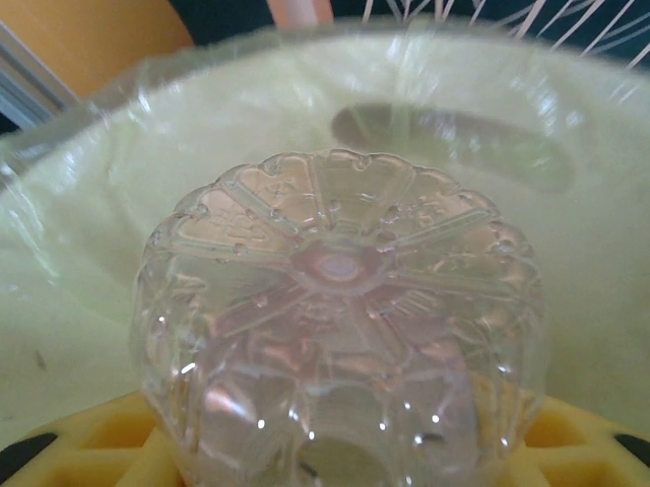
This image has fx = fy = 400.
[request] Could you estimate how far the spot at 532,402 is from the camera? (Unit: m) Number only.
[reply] 0.068
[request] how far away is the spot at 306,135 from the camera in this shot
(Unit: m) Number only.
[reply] 0.154
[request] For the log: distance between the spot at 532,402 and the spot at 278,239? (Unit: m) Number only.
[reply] 0.055
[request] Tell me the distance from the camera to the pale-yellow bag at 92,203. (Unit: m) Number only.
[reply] 0.151
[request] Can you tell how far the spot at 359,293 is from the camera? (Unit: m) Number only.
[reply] 0.072
